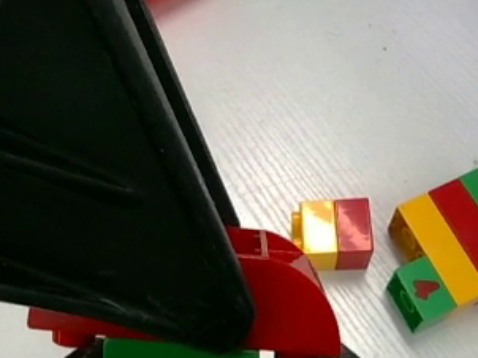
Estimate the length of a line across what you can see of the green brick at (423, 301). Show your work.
Actual span ≈ 3.2 cm
Endpoints: (402, 267), (435, 321)
Apparent span = √((435 - 402)² + (321 - 267)²) = 63 px
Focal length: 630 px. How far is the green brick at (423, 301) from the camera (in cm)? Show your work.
Depth = focal length × actual span / apparent span = 630 × 3.2 / 63 = 32.0 cm
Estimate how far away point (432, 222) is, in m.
0.334
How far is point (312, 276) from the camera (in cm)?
12.4
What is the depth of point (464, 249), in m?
0.328
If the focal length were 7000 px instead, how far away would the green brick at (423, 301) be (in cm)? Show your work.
Depth = focal length × actual span / apparent span = 7000 × 3.2 / 63 = 355.6 cm
